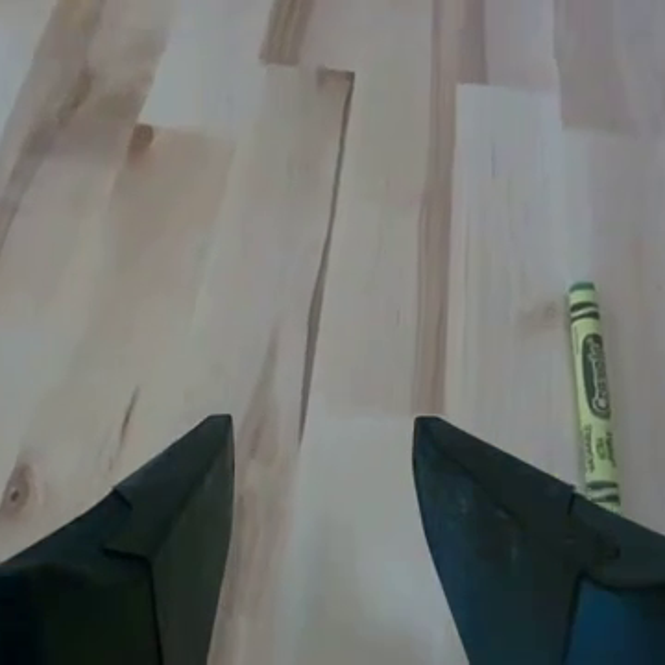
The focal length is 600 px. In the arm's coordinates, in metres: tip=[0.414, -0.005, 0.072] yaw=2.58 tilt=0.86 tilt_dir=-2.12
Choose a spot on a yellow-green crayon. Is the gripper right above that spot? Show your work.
Yellow-green crayon: pixel (601, 468)
Going straight down, the gripper lands at: (309, 530)
Gap right in the image ≈ 0.086 m
Gap up in the image ≈ 0.015 m
Image right, in the arm's axes = (cos(yaw), sin(yaw)) = (cos(2.58), sin(2.58)) = (-0.846, 0.533)
Image up, in the arm's axes = (-sin(yaw), cos(yaw)) = (-0.533, -0.846)
Move = gap right × image right + gap up × image up = 0.086 × (-0.846, 0.533) + 0.015 × (-0.533, -0.846) = (-0.081, 0.033) m
Goal = tip + move = (0.414, -0.005) + (-0.081, 0.033) = (0.333, 0.028) m
Length of the move = √((-0.081)² + 0.033²) = 0.087 m
Lined up (within 0.02 m)? 0.087 ≥ 0.02, so no
